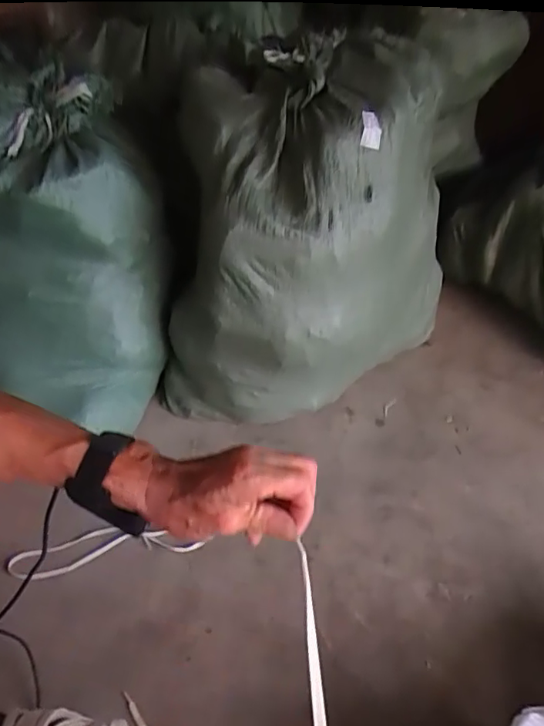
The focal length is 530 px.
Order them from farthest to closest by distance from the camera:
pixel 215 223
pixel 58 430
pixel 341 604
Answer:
pixel 215 223
pixel 341 604
pixel 58 430

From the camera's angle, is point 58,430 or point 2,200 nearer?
point 58,430

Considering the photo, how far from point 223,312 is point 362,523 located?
1.720 ft

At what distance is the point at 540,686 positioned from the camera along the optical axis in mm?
843

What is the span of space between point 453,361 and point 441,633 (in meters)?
0.736

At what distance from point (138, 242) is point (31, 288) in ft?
0.763

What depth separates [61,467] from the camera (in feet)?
1.287

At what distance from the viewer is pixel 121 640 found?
86.9cm

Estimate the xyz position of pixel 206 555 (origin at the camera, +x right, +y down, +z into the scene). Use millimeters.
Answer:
(-120, 353, 973)

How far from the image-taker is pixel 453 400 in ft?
4.289

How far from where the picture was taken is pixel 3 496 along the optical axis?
40.22 inches

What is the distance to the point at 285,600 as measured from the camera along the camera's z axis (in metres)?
0.907

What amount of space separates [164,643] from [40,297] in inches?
26.86

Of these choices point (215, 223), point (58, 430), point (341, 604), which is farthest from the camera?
point (215, 223)

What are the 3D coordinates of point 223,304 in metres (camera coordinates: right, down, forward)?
(-0.090, -0.108, 0.985)

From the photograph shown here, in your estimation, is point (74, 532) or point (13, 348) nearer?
point (74, 532)

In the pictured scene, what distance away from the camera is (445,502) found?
1089 millimetres

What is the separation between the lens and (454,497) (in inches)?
43.02

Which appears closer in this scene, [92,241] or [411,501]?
[92,241]

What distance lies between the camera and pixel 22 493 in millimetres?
1018

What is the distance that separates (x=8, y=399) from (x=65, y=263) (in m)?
0.701

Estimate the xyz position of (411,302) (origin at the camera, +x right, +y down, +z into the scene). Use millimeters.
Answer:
(301, -131, 1147)

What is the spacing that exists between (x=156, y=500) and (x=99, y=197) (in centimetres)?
79.6
